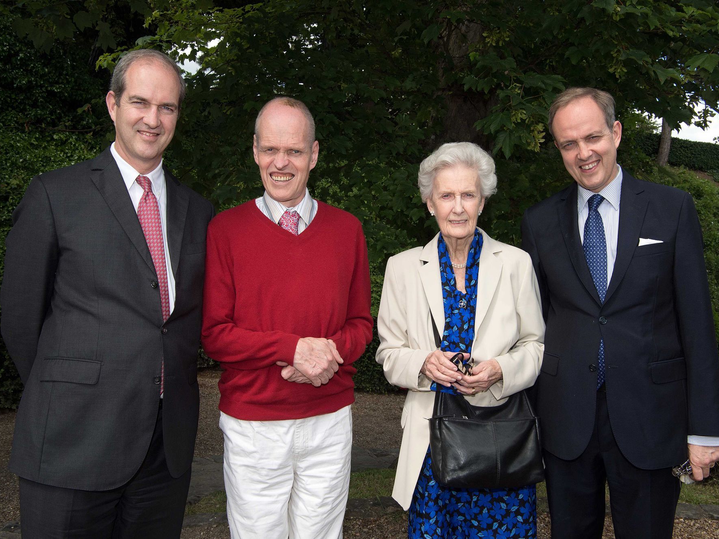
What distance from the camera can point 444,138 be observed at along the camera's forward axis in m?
5.10

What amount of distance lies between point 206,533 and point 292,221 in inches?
105

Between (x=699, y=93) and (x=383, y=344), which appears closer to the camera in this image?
(x=383, y=344)

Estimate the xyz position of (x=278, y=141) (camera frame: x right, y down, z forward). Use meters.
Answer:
(-0.34, -0.54, 2.56)

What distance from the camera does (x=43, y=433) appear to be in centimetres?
215

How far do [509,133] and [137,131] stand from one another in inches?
84.6

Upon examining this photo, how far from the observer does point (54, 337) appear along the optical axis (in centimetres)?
219

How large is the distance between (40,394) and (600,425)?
2.19m

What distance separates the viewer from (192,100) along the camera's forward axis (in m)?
4.72

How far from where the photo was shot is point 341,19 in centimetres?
525

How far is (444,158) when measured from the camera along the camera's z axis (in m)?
2.60

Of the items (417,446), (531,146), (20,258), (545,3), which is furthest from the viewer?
(545,3)

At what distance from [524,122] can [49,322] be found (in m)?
2.81

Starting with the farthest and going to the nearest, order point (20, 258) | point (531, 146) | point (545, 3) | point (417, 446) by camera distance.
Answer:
point (545, 3)
point (531, 146)
point (417, 446)
point (20, 258)

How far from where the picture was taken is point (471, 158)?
2.60 m

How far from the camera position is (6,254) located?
7.17 ft

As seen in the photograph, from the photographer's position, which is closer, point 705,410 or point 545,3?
point 705,410

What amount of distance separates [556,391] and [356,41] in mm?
4146

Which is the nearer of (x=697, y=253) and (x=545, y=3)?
(x=697, y=253)

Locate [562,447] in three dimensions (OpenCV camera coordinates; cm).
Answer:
(86, 75, 255)

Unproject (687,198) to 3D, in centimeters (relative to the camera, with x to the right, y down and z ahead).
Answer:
(137, -30, 252)

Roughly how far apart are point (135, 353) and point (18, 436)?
0.50 meters

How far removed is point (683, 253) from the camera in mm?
2465
